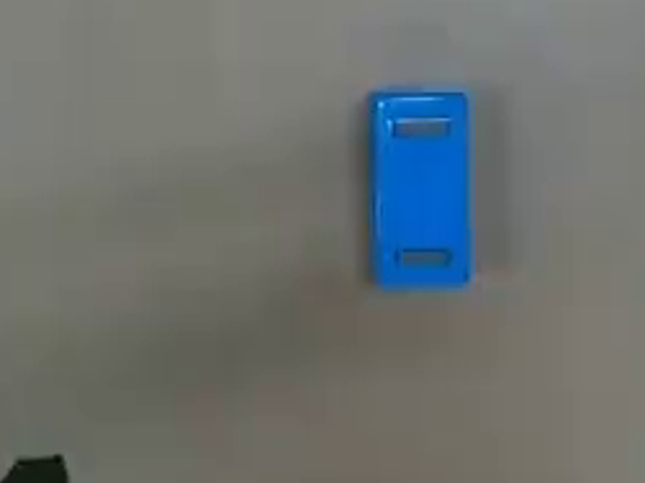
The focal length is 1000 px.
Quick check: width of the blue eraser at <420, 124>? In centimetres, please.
around 5.3 cm

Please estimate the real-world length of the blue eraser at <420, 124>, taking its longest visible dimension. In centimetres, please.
around 11.0 cm

